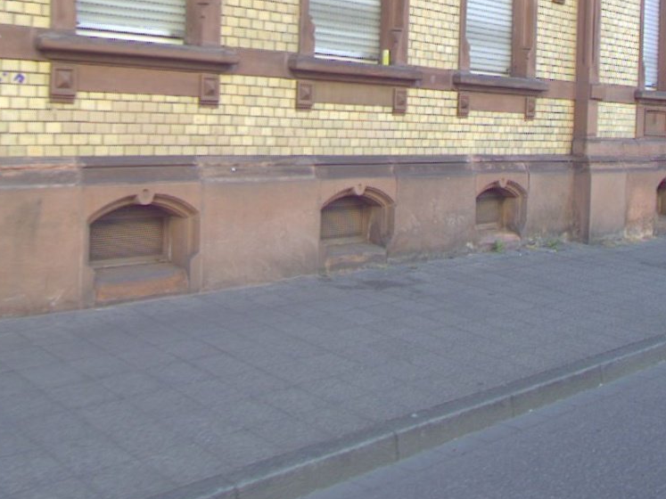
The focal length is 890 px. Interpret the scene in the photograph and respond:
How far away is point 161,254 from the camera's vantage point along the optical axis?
6.56m

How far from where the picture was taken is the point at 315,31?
7451 millimetres

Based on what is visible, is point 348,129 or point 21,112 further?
point 348,129

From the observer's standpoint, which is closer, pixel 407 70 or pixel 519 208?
pixel 407 70

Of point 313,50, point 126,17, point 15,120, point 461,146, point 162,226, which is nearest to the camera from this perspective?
point 15,120

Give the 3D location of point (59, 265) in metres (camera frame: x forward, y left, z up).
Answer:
(5.65, 1.77, -0.10)

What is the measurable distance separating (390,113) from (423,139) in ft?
1.82

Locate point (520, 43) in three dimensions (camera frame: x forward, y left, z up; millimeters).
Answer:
(9641, -2030, 2162)

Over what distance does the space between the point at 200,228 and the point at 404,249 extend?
2344mm

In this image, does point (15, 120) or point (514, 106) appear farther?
point (514, 106)

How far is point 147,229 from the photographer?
21.1ft

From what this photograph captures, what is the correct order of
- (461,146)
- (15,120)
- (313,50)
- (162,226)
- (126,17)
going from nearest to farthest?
(15,120)
(126,17)
(162,226)
(313,50)
(461,146)

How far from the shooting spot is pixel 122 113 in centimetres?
600

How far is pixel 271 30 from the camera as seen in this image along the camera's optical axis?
6.88 m

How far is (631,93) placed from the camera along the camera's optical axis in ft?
36.0

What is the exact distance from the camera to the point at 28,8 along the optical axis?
5374mm

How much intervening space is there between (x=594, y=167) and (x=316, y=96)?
4265 mm

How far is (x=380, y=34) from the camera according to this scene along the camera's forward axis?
8.06m

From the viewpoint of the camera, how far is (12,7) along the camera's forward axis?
529cm

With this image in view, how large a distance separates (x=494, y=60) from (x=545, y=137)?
1.10 meters

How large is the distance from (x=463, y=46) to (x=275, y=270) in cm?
316

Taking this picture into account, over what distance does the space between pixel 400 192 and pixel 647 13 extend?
5426mm

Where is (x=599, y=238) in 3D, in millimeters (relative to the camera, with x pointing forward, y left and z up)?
(10406, -3006, 148)
